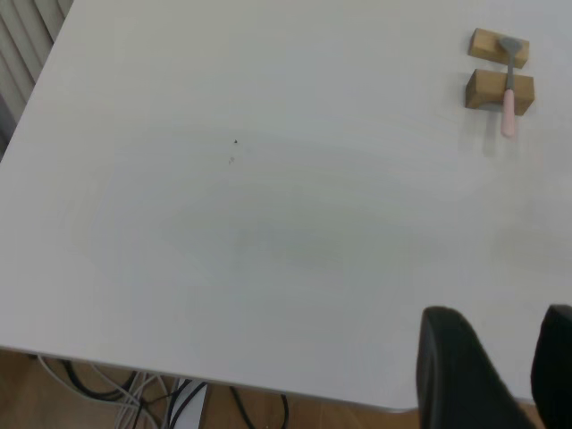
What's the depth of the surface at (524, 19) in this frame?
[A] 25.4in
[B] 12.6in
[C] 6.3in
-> [A] 25.4in
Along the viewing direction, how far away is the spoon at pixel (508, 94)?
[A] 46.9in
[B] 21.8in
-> [B] 21.8in
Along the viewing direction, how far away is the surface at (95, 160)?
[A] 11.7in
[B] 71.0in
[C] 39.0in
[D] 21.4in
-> [D] 21.4in
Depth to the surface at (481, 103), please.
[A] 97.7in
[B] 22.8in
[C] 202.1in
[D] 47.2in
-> [B] 22.8in
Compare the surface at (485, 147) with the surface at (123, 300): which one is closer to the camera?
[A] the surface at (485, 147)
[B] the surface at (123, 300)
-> [B] the surface at (123, 300)
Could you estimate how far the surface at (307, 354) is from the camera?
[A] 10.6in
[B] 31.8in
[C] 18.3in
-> [C] 18.3in
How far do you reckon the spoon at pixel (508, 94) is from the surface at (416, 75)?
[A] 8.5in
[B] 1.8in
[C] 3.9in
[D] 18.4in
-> [C] 3.9in
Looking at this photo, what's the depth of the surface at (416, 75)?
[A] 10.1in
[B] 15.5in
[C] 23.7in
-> [C] 23.7in
